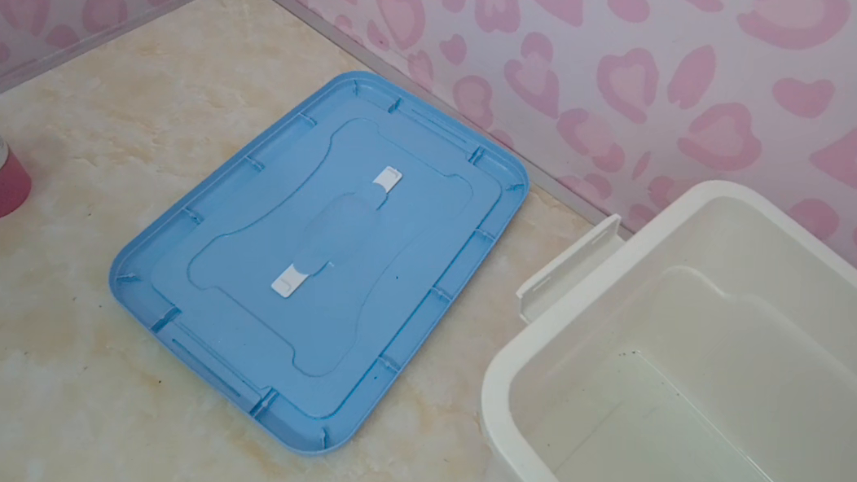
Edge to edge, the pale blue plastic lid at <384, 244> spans 13.2 in.
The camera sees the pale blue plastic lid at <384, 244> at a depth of 19.6 in.
